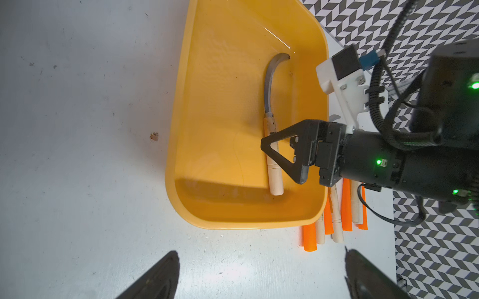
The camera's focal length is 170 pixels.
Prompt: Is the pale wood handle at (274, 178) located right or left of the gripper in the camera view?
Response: Right

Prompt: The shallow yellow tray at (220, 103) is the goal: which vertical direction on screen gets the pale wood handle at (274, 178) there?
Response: Up

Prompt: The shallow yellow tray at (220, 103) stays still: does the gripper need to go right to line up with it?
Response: No

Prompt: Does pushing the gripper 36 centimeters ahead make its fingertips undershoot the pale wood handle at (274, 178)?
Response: No

